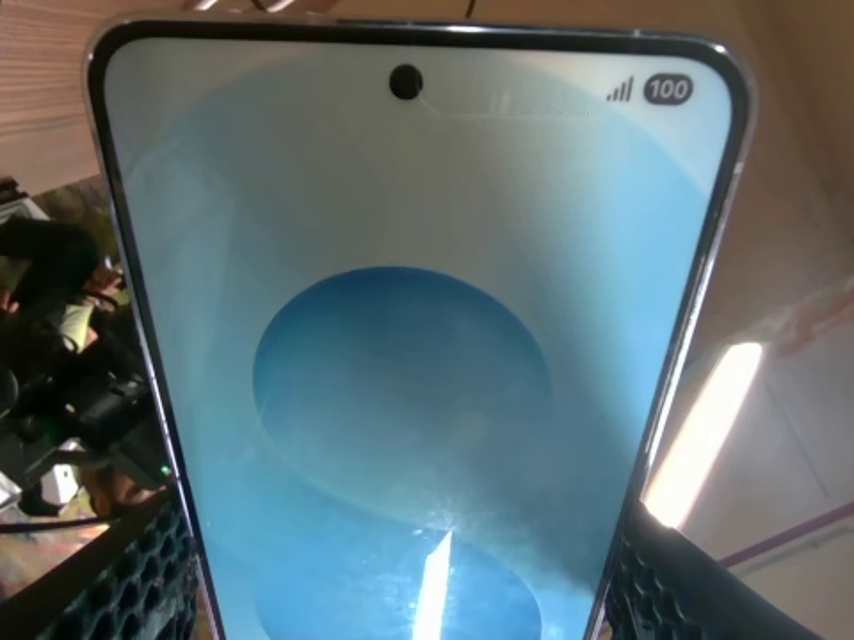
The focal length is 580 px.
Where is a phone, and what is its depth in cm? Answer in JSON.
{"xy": [422, 196], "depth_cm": 6.6}
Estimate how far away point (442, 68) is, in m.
0.062
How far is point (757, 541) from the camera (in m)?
2.400
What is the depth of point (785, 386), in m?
2.480
